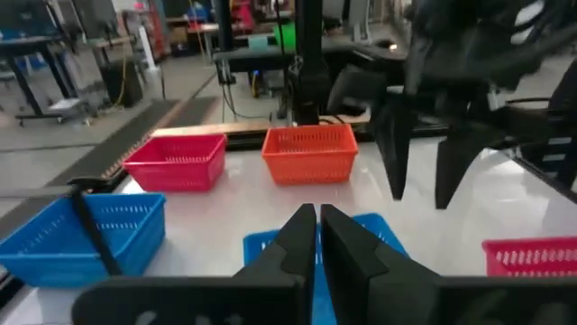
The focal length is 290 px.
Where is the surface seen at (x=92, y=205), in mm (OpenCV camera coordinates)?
(-269, 54, 391)

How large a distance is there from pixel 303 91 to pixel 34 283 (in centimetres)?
47.2

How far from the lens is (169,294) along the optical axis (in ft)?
0.112

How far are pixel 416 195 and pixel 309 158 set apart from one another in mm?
174

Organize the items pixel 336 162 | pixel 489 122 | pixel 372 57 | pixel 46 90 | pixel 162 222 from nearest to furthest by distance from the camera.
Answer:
pixel 489 122 → pixel 162 222 → pixel 336 162 → pixel 372 57 → pixel 46 90

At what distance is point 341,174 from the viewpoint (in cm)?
47.5

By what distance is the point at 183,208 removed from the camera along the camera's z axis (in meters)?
0.459

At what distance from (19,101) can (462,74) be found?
4.582 metres

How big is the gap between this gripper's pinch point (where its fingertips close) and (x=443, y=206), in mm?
202

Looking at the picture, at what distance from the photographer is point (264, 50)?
934 millimetres

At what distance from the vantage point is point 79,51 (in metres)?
3.264

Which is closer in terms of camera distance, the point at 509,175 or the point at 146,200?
the point at 146,200

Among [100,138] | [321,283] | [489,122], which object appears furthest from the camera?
[100,138]

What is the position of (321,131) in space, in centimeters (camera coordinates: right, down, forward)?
(5.7, -6.3, 54.8)

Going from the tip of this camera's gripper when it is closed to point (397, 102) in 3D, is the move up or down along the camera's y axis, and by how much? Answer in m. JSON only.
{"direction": "up", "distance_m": 0.072}

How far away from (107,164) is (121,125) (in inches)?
35.48

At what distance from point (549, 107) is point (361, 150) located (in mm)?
449

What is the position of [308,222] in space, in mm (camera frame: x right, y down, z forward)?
(5, 17, 86)

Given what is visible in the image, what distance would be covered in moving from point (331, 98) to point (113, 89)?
3.756m

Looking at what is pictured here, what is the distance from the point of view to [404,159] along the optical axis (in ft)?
0.830

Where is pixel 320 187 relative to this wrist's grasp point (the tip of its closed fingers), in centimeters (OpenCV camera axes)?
(3.8, 1.7, 37.2)

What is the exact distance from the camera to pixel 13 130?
319.6 cm

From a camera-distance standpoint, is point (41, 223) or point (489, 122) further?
point (41, 223)

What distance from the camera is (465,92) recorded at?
0.793 ft

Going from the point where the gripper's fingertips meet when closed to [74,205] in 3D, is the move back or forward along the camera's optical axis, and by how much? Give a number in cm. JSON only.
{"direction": "forward", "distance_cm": 7.6}

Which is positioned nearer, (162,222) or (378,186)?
(162,222)

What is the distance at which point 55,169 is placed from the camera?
7.668ft
